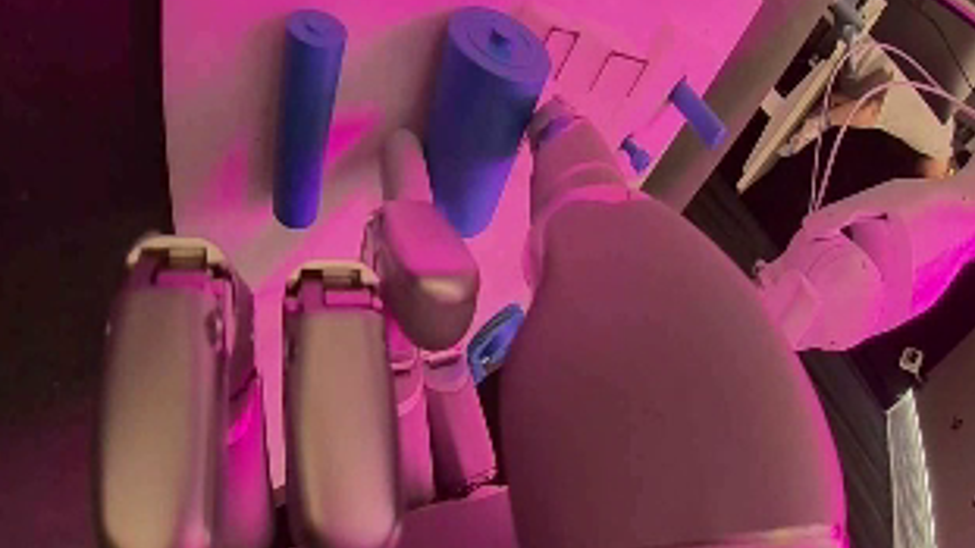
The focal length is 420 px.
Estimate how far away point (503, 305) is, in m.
0.35
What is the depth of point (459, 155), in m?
0.13
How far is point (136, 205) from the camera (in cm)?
9.2
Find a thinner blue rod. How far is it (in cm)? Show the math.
Location: (305, 114)
Edges: (288, 227), (319, 10)
Size in pixels = √((319 − 288)² + (227 − 10)²) = 219 px
Real size ≈ 5.1 cm
Depth = focal length × real size / size in pixels = 420 × 5.1 / 219 = 9.8 cm
